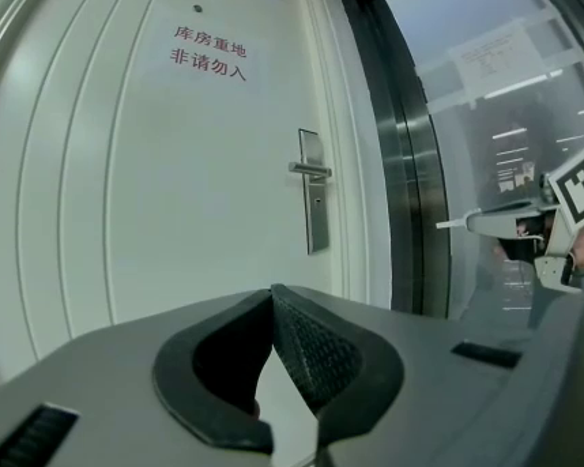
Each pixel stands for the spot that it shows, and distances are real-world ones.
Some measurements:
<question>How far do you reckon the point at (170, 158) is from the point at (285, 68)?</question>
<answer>The 3D distance between the point at (170, 158) and the point at (285, 68) comes to 0.439 metres.</answer>
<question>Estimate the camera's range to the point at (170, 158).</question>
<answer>The point at (170, 158) lies at roughly 0.319 metres from the camera.</answer>
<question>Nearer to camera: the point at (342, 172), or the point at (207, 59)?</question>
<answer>In the depth comparison of the point at (342, 172) and the point at (207, 59), the closer one is the point at (207, 59).</answer>
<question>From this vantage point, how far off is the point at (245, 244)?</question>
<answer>From the viewpoint of this photo, the point at (245, 244) is 0.423 metres away.</answer>
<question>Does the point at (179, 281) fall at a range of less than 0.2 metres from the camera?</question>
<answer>No.</answer>
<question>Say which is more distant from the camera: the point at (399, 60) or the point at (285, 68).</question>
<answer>Of the point at (399, 60) and the point at (285, 68), the more distant from the viewpoint is the point at (399, 60).</answer>
